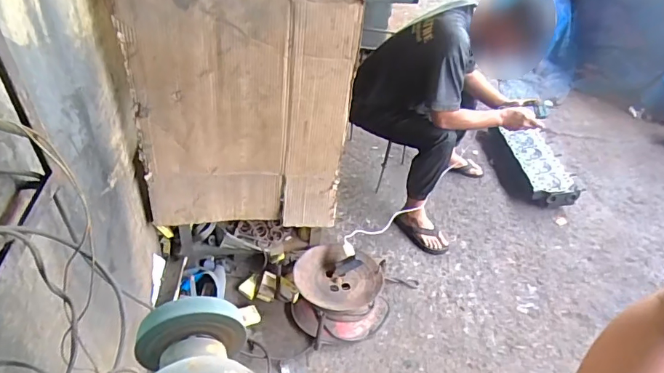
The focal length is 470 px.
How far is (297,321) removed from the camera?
5.013 feet

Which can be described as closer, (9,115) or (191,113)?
(9,115)

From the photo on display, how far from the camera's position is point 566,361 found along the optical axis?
1.525m

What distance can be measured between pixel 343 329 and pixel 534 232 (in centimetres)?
98.4

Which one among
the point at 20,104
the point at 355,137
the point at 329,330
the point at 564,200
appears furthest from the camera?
the point at 355,137

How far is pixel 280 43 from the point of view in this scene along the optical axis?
106.3cm

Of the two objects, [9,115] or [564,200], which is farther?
[564,200]

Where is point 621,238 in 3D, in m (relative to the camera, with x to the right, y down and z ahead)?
(1.236, 0.224, 1.995)

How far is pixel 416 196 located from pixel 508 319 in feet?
1.779

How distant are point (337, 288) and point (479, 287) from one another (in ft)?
1.917

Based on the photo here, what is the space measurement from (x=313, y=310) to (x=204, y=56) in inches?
33.49

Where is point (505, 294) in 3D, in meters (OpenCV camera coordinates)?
(0.638, 0.395, 1.716)

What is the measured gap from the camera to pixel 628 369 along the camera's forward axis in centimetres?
37.5

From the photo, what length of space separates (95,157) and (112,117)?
14.6 centimetres

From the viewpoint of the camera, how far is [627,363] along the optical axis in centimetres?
37.7

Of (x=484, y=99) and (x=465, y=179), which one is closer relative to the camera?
(x=484, y=99)

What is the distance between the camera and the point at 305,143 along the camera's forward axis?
1272 mm

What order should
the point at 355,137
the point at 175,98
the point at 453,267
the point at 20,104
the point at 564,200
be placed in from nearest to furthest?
the point at 20,104 < the point at 175,98 < the point at 453,267 < the point at 564,200 < the point at 355,137

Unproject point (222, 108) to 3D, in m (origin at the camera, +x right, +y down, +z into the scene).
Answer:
(-0.272, -0.193, 1.159)

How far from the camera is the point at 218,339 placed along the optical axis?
474mm

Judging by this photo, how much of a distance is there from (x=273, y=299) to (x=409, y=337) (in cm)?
47.1

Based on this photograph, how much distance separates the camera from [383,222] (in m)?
1.917

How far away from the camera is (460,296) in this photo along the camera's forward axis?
1.697 metres
